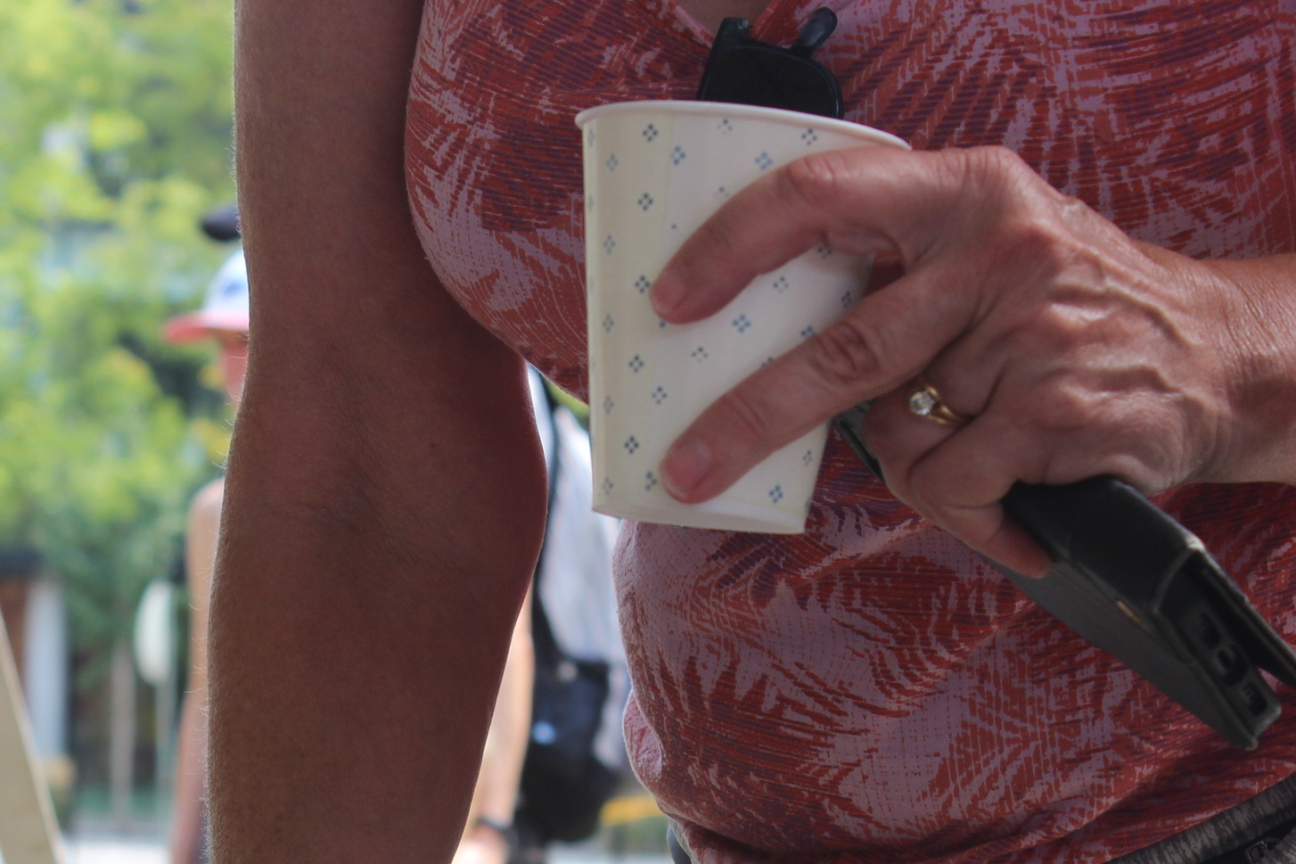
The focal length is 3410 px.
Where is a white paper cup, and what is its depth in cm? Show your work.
Location: (717, 349)
Edges: (691, 522), (701, 102)
Size in pixels = √((701 − 691)² + (522 − 102)²) = 420 px
Physical size ≈ 9.7 cm
Depth = focal length × physical size ÷ size in pixels = 3410 × 9.7 ÷ 420 = 78.8 cm
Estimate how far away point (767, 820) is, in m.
0.98
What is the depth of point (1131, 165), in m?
0.87
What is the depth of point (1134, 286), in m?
0.76
